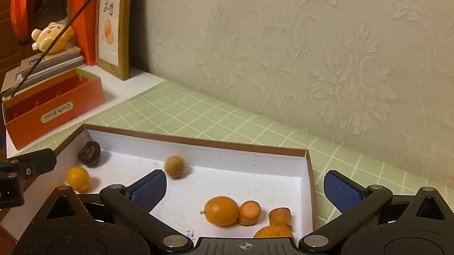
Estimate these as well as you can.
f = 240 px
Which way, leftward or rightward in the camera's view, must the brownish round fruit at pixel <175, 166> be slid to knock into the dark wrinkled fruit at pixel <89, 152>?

Leftward

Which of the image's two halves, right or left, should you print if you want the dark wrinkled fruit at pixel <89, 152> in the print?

Left

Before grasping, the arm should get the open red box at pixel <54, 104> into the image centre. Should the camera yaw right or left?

Left

